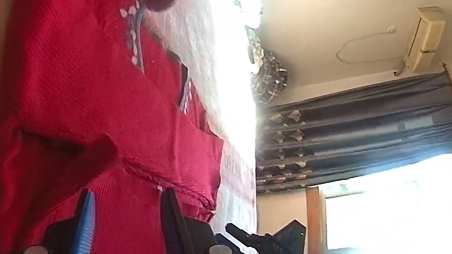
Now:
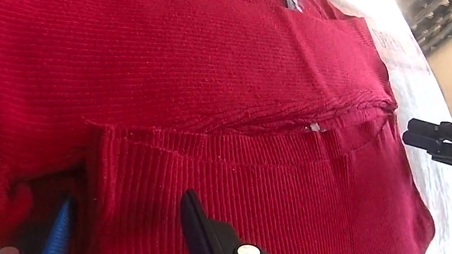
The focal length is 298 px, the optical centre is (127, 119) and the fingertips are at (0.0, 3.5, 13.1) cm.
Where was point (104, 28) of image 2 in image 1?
[89, 62]
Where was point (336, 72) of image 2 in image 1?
[187, 164]
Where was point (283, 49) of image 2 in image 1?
[165, 132]
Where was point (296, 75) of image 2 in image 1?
[164, 152]
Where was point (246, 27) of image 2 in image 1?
[153, 108]
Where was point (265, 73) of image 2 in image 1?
[149, 141]
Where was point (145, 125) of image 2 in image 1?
[87, 135]
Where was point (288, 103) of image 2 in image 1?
[154, 165]
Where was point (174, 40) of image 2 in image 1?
[116, 93]
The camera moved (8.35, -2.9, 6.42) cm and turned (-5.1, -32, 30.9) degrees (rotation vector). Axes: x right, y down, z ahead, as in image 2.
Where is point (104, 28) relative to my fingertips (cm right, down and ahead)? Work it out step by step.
Match in image 1: (89, 62)
Lens distortion: small
Without the rotation = (89, 62) rotated by (5.1, 32, -30.9) degrees = (221, 13)
Disparity in x = 221 - 104 = 117 px
Pixels from centre = 221 - 127 = 94 px
Depth = (focal length * move right - pixels from centre * move ahead) / disparity = (298 * 8.35 - 94 * 6.42) / 117 = (2488.3 - 603.48) / 117 = 1884.82 / 117 = 16.1 cm
Right of the camera ≈ -1.3 cm
Down from the camera ≈ -5.1 cm
From the fingertips = (right, down, depth) - fingertips = (-1.3, -5.1, 16.1) - (0.0, 3.5, 13.1) = (-1.3, -8.6, 3.0) cm
Between the fingers? no
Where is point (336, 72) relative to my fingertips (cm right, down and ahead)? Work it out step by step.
Match in image 1: (187, 164)
Lens distortion: too large to triangulate
Estimated depth ≈ 22.1 cm
Right of the camera ≈ 19.1 cm
Down from the camera ≈ -4.4 cm
From the fingertips = (right, down, depth) - fingertips = (19.1, -4.4, 22.1) - (0.0, 3.5, 13.1) = (19.1, -7.9, 9.0) cm
Between the fingers? no
